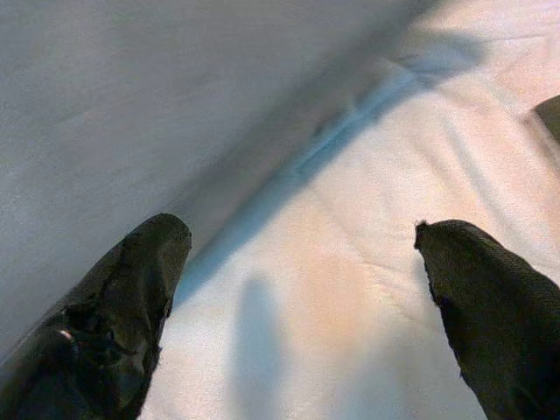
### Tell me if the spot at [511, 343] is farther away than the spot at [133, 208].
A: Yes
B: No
B

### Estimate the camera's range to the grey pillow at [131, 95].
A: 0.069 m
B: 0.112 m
B

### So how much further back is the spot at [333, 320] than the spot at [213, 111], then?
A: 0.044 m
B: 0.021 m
B

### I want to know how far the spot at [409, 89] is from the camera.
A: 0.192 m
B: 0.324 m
A

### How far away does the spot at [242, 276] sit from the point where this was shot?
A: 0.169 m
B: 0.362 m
A

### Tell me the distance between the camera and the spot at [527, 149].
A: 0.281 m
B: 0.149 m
B

